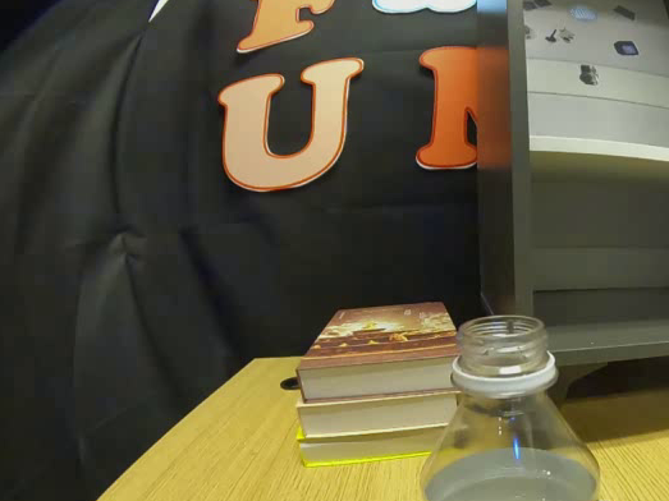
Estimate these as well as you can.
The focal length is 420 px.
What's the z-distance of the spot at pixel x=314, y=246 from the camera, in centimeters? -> 84.7 cm
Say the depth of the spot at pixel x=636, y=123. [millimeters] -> 525 mm
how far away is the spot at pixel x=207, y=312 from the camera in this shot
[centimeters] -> 97.3 cm
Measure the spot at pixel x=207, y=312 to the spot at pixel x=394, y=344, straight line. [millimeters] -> 660 mm
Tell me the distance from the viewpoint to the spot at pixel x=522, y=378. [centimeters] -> 10.2 cm
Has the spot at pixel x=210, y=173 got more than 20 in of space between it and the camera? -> yep
